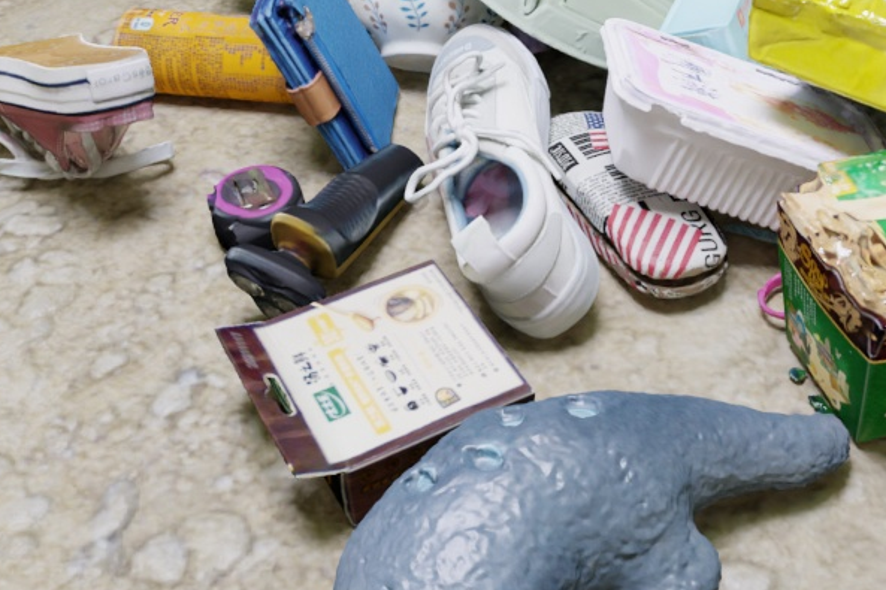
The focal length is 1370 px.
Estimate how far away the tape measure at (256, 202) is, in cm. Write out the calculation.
Edge pixels: (207, 200), (304, 200)
Physical size across the view ≈ 5.8 cm
Size in pixels = 304 − 207 = 97 px
Depth = focal length × physical size / size in pixels = 1370 × 5.8 / 97 = 81.9 cm
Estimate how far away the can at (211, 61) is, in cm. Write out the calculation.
Edge pixels: (112, 43), (269, 56)
Physical size across the view ≈ 10.8 cm
Size in pixels = √((269 − 112)² + (56 − 43)²) = 158 px
Depth = focal length × physical size / size in pixels = 1370 × 10.8 / 158 = 93.6 cm
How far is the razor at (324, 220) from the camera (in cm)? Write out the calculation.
Edge pixels: (244, 291), (421, 162)
Physical size across the view ≈ 12.7 cm
Size in pixels = √((421 − 244)² + (291 − 162)²) = 219 px
Depth = focal length × physical size / size in pixels = 1370 × 12.7 / 219 = 79.4 cm
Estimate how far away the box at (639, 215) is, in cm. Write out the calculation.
Edge pixels: (550, 125), (718, 283)
Physical size across the view ≈ 13.6 cm
Size in pixels = √((718 − 550)² + (283 − 125)²) = 231 px
Depth = focal length × physical size / size in pixels = 1370 × 13.6 / 231 = 80.7 cm
